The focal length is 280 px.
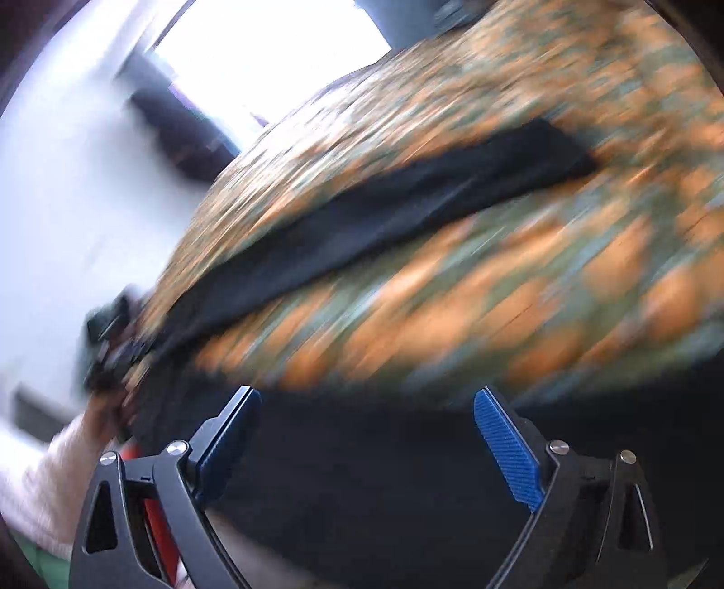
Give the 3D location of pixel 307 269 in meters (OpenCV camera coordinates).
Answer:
(-0.073, -0.052, 0.337)

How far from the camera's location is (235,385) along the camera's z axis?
0.974ft

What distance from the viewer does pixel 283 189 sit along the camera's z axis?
53.8 cm

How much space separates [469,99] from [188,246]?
3.053ft

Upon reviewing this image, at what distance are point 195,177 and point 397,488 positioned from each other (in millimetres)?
3066

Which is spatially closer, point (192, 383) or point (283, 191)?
point (192, 383)

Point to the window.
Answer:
(271, 59)

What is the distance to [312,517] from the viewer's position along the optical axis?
0.18m

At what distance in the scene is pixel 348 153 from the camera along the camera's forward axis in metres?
0.47

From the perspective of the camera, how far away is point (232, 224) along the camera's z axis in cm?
61.1

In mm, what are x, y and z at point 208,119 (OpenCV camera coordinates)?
(-1589, -1928, 1969)

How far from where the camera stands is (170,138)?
1744 millimetres

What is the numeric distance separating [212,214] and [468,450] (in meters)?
1.01

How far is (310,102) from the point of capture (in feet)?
3.56

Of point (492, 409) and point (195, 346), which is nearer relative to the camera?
point (492, 409)

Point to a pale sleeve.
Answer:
[40,494]

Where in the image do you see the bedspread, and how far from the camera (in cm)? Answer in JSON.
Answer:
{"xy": [542, 272], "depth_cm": 16.6}

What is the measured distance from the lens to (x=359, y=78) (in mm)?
899

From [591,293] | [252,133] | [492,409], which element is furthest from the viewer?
[252,133]

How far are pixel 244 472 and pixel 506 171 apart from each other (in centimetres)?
42.8

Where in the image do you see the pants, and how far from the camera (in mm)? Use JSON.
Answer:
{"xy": [384, 213], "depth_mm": 317}
